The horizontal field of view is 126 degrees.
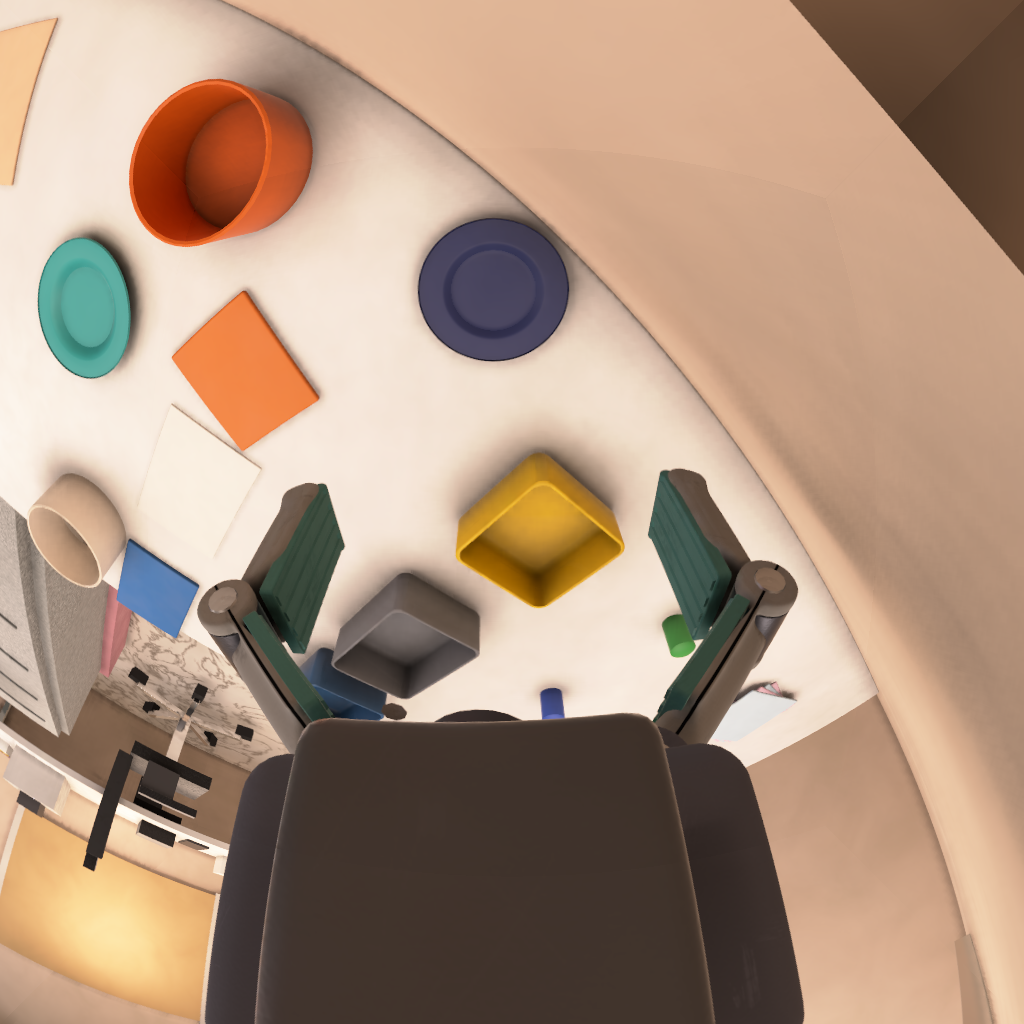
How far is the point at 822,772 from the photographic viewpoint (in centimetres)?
133.8

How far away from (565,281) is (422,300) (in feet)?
0.27

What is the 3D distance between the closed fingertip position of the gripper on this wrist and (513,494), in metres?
0.16

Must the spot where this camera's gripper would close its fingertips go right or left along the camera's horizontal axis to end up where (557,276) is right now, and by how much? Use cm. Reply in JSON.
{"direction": "right", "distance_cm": 3.1}

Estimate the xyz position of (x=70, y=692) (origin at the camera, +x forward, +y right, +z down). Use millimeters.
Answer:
(1094, -1676, 685)

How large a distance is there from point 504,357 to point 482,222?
0.08 meters

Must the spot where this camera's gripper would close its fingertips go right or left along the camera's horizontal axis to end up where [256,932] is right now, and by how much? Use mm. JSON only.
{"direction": "left", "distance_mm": 23}

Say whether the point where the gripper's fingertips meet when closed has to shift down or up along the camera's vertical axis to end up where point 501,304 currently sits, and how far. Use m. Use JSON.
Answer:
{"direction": "up", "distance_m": 0.118}

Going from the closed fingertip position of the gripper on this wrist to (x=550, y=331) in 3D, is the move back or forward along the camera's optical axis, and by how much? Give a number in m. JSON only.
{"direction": "forward", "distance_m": 0.121}

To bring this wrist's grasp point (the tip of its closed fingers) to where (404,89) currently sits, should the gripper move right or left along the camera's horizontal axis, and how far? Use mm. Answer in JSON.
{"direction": "left", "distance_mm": 31}

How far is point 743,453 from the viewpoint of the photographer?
0.32 metres

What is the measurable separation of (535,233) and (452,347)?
83 mm

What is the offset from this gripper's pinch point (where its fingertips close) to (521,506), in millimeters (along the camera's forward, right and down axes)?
(204, 12, -3)

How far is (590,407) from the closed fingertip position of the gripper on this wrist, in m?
0.18

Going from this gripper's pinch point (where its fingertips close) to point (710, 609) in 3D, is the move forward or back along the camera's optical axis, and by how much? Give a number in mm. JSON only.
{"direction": "back", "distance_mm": 35}

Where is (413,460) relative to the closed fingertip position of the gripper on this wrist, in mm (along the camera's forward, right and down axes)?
(180, -63, -34)

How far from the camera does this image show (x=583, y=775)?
0.03 metres

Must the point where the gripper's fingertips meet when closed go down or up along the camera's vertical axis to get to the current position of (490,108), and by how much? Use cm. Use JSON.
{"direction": "up", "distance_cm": 6.7}

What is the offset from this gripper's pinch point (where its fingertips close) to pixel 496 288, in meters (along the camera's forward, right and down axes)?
(0.107, -0.003, -0.126)

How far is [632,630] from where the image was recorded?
0.44 meters
